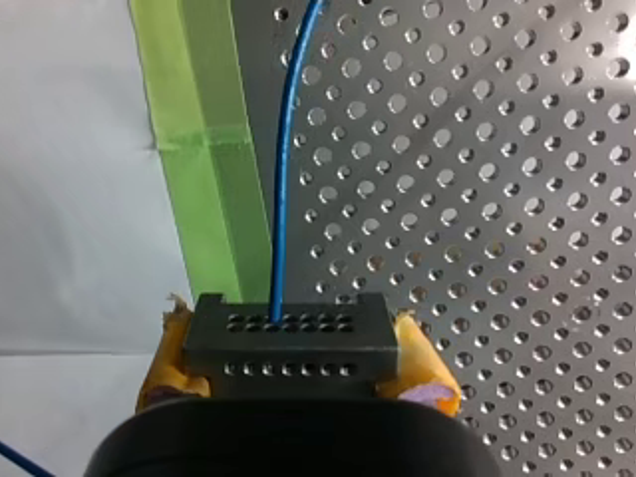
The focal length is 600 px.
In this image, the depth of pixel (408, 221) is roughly 318 mm.
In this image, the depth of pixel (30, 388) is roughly 366 mm.
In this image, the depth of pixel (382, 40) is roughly 292 mm.
